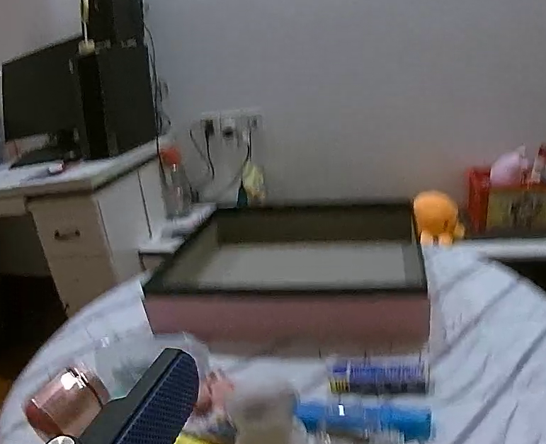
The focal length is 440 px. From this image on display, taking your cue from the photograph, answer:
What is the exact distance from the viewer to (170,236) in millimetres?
1472

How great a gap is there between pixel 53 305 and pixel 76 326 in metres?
1.84

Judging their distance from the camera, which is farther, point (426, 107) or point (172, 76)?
point (172, 76)

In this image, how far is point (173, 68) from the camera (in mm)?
1570

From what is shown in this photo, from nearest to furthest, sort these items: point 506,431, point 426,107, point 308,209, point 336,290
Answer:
point 506,431 < point 336,290 < point 308,209 < point 426,107

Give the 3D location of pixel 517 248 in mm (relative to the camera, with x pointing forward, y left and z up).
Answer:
(1133, -709, -77)

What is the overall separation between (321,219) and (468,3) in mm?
1116

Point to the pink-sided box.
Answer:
[287,305]

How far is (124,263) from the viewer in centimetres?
134.4

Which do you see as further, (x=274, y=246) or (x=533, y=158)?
(x=533, y=158)

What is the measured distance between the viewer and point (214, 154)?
1630mm

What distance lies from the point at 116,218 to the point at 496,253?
114.3 centimetres

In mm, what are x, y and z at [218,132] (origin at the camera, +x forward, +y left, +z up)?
(1597, 210, 326)

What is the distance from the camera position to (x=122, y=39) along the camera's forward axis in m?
1.35

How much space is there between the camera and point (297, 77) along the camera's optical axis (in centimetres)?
146.8

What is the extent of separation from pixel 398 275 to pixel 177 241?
1.05 metres

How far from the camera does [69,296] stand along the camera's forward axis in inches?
54.10

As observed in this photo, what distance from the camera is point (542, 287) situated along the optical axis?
1106 millimetres
